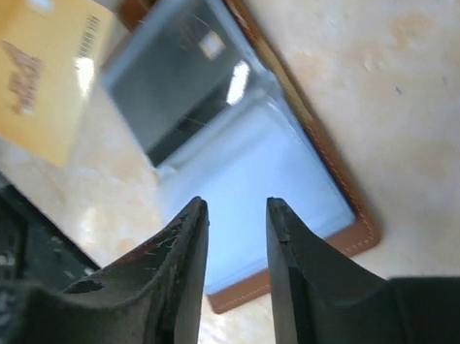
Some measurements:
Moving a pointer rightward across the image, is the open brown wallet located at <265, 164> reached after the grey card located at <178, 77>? Yes
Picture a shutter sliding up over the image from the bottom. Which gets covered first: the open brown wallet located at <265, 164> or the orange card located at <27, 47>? The open brown wallet
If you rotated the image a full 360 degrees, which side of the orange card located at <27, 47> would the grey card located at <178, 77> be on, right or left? Right
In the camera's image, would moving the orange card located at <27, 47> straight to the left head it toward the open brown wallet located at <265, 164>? No
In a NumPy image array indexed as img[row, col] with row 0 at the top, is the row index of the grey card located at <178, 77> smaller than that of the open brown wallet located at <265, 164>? Yes
